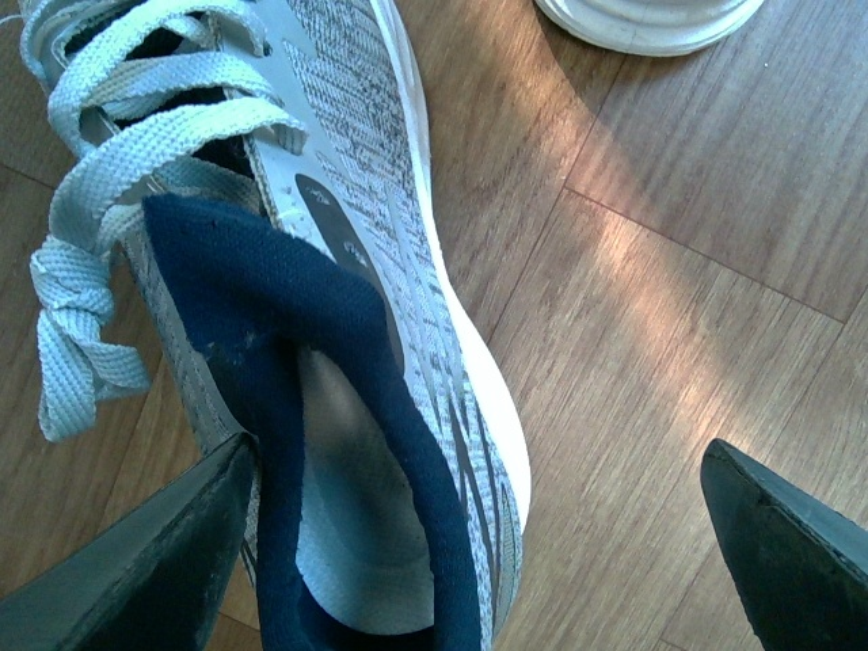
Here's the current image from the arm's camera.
the sneaker near (x=248, y=136) left/right from fingers = 39 mm to the left.
gripper advance to level with the sneaker near (x=248, y=136) = 18 mm.
